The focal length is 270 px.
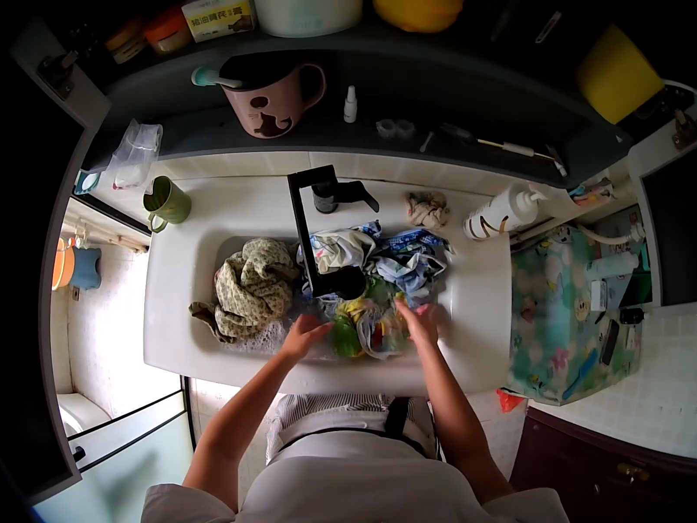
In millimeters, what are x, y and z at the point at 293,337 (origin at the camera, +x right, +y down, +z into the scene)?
(-107, 147, 502)

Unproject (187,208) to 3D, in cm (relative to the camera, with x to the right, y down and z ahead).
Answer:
(-38.7, -12.6, 54.8)

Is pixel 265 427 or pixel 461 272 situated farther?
pixel 461 272

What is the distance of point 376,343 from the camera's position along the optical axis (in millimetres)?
571

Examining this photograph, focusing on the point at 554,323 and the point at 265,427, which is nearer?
the point at 265,427

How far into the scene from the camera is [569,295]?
585 mm

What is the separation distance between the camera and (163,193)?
500mm

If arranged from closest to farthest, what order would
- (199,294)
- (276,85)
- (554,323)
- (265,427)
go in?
(276,85)
(265,427)
(199,294)
(554,323)

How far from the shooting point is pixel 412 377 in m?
0.531

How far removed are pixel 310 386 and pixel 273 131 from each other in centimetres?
47.4

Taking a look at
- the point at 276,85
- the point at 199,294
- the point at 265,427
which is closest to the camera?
the point at 276,85

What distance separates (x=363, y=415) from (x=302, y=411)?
0.112m

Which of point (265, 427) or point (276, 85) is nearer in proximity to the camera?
point (276, 85)

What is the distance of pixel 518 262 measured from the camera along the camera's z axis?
2.790 feet

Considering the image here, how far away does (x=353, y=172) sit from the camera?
53.6cm

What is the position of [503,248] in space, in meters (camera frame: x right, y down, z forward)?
(0.372, -0.030, 0.566)

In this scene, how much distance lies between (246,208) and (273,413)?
0.448m

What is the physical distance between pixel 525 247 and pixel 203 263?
3.262 ft

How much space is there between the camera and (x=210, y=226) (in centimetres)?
55.5

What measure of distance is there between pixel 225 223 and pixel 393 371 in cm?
49.7

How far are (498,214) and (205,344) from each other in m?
0.675

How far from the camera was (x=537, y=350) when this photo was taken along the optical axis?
681 millimetres

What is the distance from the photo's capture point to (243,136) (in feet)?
1.032
